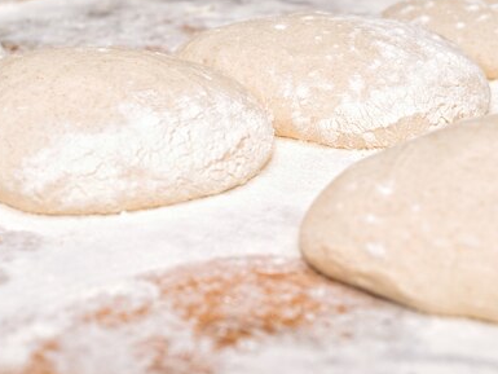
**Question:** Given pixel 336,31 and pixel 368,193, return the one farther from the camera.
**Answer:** Pixel 336,31.

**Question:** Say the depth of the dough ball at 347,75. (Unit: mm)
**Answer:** 1039 mm.

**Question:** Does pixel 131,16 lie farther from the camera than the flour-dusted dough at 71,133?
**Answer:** Yes.

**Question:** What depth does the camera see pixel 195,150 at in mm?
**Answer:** 961 mm.

